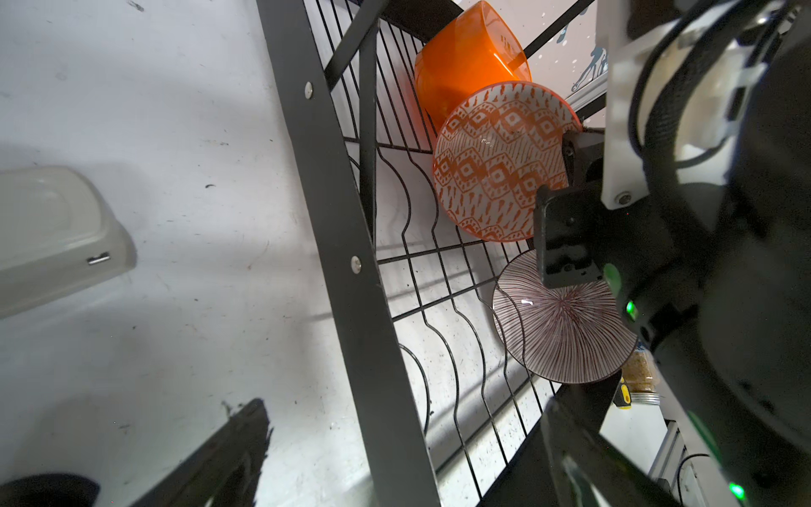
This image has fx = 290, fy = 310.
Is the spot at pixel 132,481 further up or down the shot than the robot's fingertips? down
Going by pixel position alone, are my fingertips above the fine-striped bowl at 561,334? no
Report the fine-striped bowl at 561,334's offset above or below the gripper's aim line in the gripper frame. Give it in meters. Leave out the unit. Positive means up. -0.111
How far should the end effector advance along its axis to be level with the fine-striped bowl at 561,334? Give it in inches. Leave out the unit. 6.0
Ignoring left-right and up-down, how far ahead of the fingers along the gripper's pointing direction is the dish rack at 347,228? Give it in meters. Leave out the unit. 0.070
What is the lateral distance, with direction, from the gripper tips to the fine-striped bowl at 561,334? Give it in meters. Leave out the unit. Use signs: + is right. 0.159
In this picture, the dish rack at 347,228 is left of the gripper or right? left
